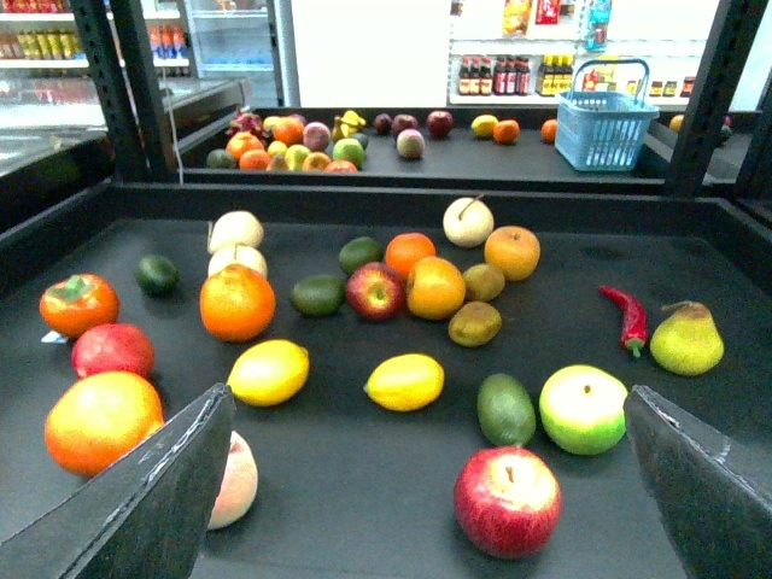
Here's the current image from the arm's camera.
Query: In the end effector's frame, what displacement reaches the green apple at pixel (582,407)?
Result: 17.9 centimeters right, 25.4 centimeters down and 27.0 centimeters forward
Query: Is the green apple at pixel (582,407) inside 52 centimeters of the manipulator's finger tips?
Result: yes
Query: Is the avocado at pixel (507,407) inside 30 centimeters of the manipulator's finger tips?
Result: no
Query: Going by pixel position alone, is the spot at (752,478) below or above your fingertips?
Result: below
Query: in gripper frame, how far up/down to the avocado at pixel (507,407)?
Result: 26.9 centimeters down
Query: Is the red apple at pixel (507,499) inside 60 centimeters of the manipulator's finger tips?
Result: yes
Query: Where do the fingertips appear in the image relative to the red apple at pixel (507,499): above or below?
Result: above
